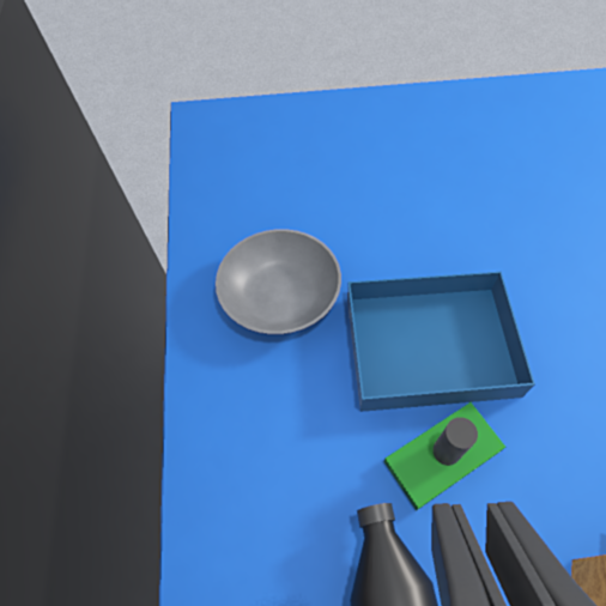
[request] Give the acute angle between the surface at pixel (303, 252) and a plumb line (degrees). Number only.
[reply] 43
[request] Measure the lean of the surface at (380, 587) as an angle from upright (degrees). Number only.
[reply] 58
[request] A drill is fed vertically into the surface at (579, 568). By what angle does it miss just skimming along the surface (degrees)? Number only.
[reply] 0
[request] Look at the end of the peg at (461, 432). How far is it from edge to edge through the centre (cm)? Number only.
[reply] 2.6
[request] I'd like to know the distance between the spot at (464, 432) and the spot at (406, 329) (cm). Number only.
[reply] 15.4
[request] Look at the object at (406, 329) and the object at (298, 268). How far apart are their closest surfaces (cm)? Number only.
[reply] 0.7
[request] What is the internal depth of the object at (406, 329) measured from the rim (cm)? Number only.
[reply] 3.4
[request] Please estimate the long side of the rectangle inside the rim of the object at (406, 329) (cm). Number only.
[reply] 16.0
